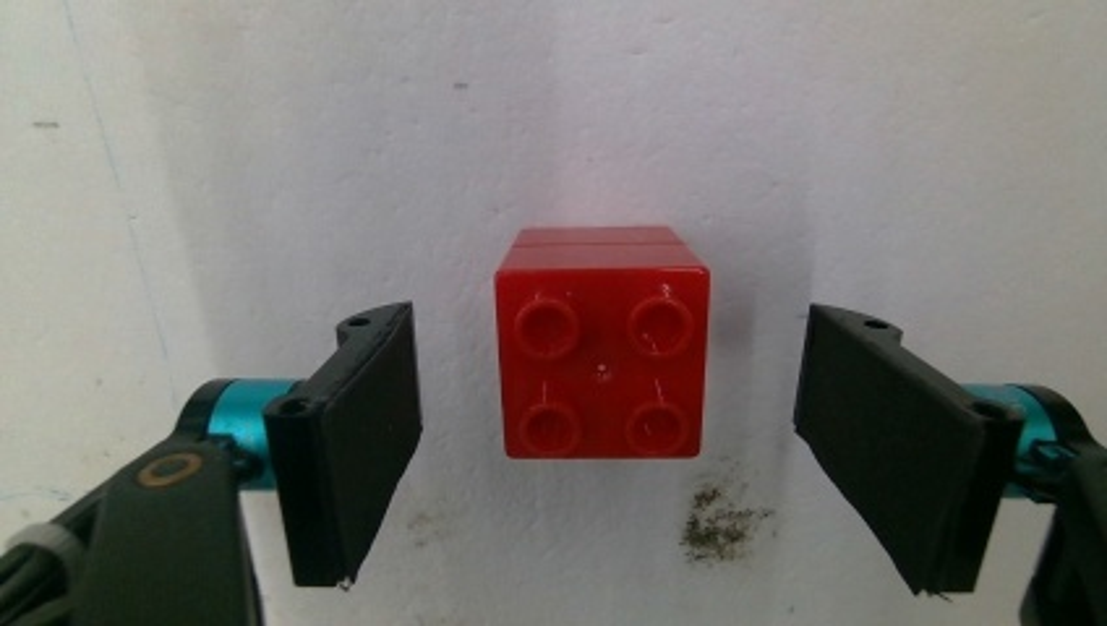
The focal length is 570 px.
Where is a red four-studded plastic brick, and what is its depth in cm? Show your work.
Location: (601, 288)
Endpoints: (499, 342), (706, 342)
Span in the image = 706 - 499 = 207 px
Real span ~ 2.9 cm
Distance from the camera = focal length * real span / span in the image = 570 * 2.9 / 207 = 8.0 cm
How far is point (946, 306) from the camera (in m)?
0.120
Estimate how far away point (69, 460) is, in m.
0.135
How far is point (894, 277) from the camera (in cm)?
11.8
